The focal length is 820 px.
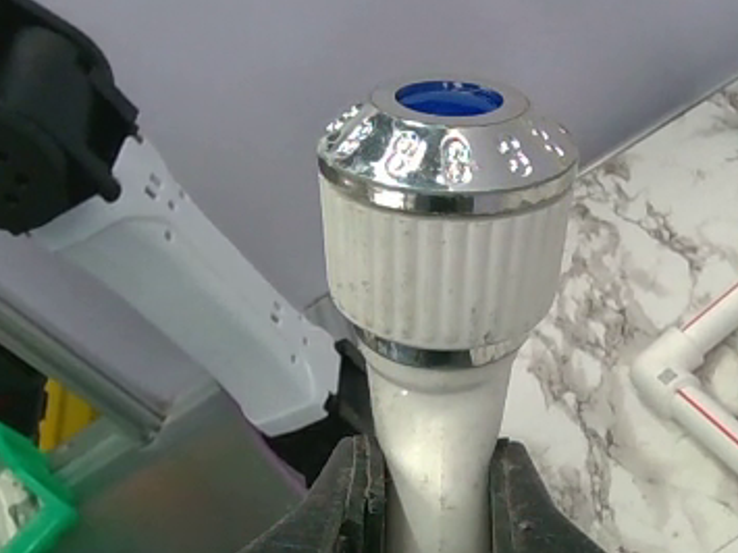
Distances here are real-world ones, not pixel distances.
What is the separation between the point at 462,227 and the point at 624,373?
513mm

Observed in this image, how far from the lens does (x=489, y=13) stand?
72.0 cm

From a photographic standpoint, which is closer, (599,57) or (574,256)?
(574,256)

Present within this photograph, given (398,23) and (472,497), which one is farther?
(398,23)

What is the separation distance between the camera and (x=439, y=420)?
12.3cm

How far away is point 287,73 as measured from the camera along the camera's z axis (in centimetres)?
72.6

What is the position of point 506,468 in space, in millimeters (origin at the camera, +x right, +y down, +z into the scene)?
(21, 29, 120)

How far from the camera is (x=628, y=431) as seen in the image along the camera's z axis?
54.5cm

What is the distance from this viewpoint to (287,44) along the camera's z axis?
71.3 cm

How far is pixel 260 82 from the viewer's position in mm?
727

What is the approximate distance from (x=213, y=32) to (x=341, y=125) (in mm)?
619

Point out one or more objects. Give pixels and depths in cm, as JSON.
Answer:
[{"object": "faucet", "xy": [441, 475], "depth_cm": 12.5}]

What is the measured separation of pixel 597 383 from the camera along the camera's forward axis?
590 millimetres

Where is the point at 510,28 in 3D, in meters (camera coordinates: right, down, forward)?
(0.126, -0.218, 0.730)

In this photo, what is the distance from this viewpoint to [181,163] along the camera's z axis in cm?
75.9

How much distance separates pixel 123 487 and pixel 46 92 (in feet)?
1.830

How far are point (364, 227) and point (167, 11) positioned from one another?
62.7 centimetres

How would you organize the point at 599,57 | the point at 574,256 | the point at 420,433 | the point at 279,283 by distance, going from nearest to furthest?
the point at 420,433, the point at 574,256, the point at 599,57, the point at 279,283
